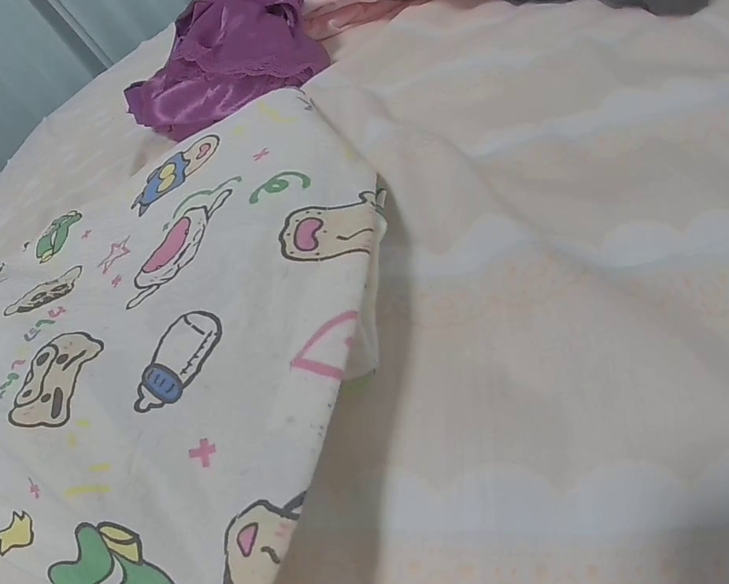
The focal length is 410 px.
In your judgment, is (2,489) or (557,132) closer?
(2,489)

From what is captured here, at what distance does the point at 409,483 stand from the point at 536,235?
90mm

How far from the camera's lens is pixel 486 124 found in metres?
0.19

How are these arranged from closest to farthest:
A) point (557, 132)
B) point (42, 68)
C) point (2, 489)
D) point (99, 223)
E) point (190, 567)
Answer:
point (190, 567)
point (2, 489)
point (557, 132)
point (99, 223)
point (42, 68)

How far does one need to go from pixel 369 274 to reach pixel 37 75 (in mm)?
2031

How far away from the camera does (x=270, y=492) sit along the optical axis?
0.284 ft

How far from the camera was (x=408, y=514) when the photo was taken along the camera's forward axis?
9.3 centimetres

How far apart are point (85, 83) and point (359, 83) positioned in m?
1.77

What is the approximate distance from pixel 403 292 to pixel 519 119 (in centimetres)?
10.9

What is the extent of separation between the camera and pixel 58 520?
0.09 meters

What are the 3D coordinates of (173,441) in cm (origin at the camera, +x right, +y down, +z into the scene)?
(-5.1, 4.0, 9.8)

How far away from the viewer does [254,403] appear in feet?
0.33

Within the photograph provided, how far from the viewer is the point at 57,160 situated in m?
0.56

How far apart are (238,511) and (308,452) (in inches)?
0.91

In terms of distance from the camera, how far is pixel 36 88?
1364 mm

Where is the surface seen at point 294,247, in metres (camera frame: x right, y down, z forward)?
(-0.022, -0.015, 0.131)

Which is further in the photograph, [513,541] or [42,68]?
[42,68]

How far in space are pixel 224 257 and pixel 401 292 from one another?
6.1 centimetres

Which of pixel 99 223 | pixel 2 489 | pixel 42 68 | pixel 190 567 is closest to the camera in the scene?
pixel 190 567

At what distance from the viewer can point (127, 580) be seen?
78 millimetres

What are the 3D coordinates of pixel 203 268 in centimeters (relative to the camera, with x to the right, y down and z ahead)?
(-5.6, -1.0, 14.0)

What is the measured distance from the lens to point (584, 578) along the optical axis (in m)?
0.07

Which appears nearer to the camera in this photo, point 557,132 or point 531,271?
point 531,271
